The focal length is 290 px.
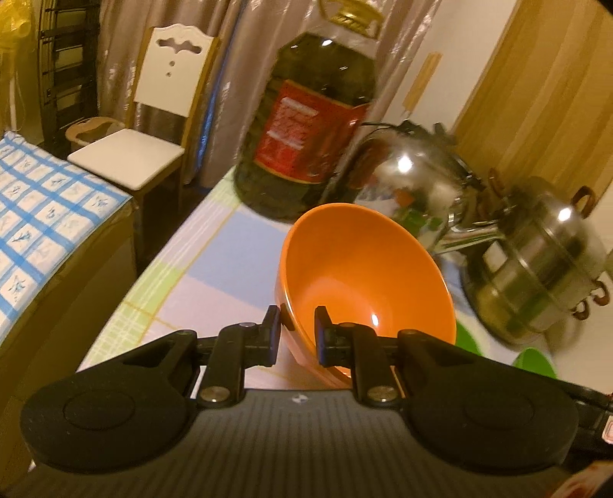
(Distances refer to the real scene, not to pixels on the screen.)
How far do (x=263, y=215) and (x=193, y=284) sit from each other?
0.591ft

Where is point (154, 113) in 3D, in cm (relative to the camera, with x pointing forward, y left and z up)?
(137.4, 83.4, 74.1)

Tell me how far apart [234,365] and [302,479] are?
43 millimetres

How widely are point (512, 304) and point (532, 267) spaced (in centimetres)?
7.8

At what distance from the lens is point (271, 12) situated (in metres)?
1.030

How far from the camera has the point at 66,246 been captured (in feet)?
1.751

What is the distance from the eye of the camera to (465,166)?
42.9 centimetres

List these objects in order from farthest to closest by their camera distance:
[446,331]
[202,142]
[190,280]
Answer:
[202,142]
[190,280]
[446,331]

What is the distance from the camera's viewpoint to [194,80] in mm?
996

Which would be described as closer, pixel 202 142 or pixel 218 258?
pixel 218 258

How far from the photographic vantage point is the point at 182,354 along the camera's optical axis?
0.079 m

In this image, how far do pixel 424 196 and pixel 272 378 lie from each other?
1.059 ft

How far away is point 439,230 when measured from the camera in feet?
1.339

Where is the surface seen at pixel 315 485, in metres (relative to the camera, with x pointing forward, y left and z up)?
(0.035, -0.003, -0.041)

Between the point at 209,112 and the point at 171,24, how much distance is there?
1.880 feet

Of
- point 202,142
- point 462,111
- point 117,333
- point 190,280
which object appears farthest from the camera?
point 202,142

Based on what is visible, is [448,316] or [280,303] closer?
[280,303]

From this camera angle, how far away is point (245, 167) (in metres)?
0.420

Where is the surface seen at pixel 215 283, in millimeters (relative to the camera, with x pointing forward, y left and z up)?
(325, 99, -48)

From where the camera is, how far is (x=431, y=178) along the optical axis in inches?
15.18

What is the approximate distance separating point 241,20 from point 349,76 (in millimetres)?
1176

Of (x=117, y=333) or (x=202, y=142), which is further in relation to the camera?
(x=202, y=142)

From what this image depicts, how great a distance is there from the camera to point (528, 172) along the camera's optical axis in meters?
0.471
